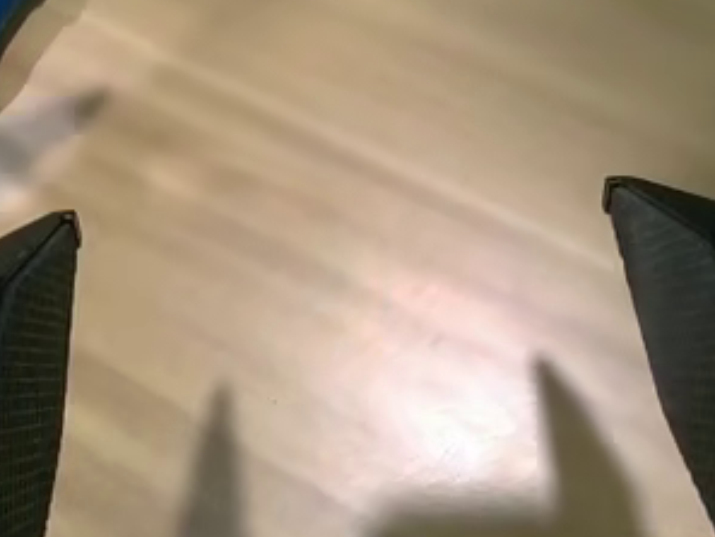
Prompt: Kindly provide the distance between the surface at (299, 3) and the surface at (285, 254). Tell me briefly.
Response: About 0.075 meters apart.

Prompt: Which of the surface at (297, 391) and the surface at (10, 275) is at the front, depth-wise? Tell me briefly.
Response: The surface at (10, 275), it seems.

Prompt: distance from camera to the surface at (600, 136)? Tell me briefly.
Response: Somewhere near 0.255 meters.

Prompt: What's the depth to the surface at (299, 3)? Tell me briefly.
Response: I'd estimate 0.270 meters.

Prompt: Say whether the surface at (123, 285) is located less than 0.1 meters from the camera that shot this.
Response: no

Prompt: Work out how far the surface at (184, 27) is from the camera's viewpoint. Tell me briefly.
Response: 0.270 meters from the camera.

